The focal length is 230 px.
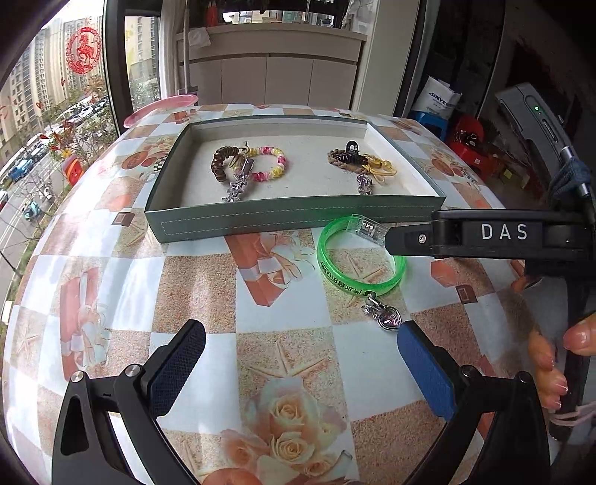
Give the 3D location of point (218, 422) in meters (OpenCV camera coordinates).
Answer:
(-0.048, 0.097, 0.102)

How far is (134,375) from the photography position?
0.058m

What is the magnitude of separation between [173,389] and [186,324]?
0.108ft

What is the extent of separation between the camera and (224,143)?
29.4 cm

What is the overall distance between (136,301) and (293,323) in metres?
0.121

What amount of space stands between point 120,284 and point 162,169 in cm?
11.9

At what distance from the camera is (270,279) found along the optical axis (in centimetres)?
16.8

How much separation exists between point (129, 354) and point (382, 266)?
0.686ft

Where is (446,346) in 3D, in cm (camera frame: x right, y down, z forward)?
(11.4, 7.1, 14.3)

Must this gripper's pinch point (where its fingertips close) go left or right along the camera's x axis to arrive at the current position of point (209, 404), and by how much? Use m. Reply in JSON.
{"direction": "left", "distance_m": 0.054}

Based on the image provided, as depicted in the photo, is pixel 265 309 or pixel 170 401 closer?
pixel 170 401

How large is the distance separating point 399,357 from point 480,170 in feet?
6.734

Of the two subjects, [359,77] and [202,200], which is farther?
[359,77]

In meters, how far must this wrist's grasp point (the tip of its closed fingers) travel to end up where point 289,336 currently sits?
0.022

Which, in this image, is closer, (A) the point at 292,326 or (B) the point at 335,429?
(B) the point at 335,429

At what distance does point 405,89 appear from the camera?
43.13 inches

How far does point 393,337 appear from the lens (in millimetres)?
147

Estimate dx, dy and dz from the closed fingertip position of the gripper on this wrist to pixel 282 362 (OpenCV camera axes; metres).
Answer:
(-0.011, 0.031, 0.001)

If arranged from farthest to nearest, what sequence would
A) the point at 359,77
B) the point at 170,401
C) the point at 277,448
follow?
the point at 359,77 > the point at 277,448 > the point at 170,401

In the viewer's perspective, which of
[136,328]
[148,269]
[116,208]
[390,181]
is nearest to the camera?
[136,328]

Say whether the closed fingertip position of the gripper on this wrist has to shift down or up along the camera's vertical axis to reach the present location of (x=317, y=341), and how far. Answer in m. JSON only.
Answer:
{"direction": "down", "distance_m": 0.021}

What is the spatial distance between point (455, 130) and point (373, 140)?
1.781 metres

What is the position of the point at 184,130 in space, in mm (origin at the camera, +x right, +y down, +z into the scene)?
(-162, -174, 256)

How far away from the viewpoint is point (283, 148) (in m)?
0.288

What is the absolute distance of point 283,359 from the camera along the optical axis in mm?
132

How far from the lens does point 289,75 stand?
44.28 inches

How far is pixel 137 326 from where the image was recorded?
12.9 centimetres
